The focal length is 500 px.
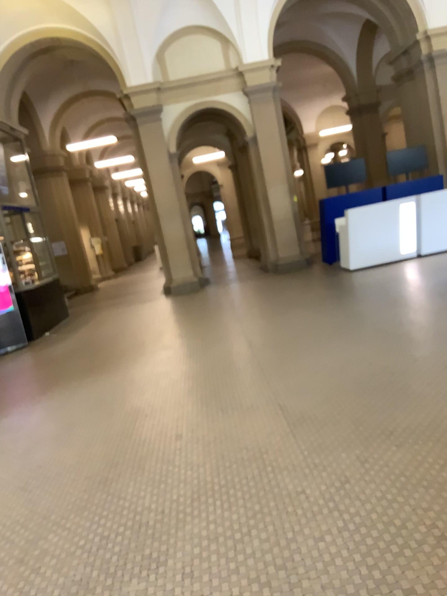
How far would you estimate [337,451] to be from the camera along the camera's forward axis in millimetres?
2908

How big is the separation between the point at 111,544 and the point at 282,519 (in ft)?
2.77

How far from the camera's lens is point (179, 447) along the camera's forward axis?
3.40 m

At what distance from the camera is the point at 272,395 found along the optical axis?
3980mm

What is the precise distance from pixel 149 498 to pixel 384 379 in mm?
2010

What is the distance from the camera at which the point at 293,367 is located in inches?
178

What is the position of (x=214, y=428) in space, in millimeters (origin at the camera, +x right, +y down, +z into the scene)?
(-73, 945, 3590)

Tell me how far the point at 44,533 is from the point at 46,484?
23.4 inches

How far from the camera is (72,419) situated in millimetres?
4402

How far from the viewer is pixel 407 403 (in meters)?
3.37

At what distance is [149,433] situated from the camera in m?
3.74

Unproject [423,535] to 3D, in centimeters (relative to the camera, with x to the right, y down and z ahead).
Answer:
(83, 100, 209)

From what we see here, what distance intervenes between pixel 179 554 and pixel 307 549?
1.92ft

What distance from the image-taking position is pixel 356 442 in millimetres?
2971

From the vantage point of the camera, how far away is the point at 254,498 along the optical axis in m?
2.61

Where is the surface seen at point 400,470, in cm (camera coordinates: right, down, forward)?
(91, 90, 259)
